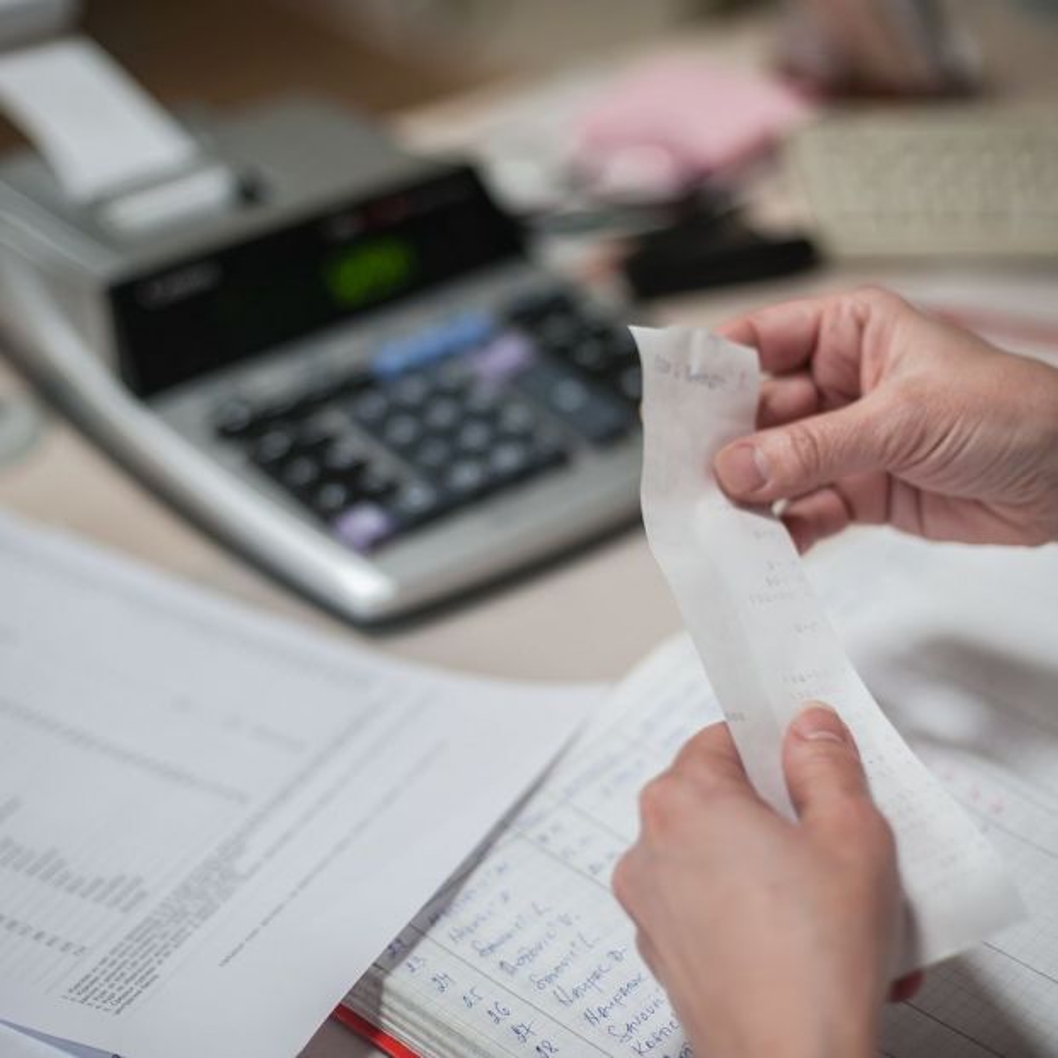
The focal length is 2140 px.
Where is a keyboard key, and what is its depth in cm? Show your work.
Pixel: (363, 527)
Endpoints: (333, 529), (396, 523)
Span in the image = √((396 - 333)² + (529 - 523)²) = 63 px
Physical span ≈ 2.3 cm
Depth = focal length · physical span / span in the image = 2140 · 2.3 / 63 = 78.1 cm
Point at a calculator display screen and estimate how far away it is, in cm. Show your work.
Pixel: (305, 278)
Endpoints: (118, 343), (496, 210)
Span in the image = √((496 - 118)² + (343 - 210)²) = 401 px
Physical span ≈ 16.3 cm
Depth = focal length · physical span / span in the image = 2140 · 16.3 / 401 = 87.0 cm
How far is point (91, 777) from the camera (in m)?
0.707
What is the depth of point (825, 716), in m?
0.629
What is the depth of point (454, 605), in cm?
79.0
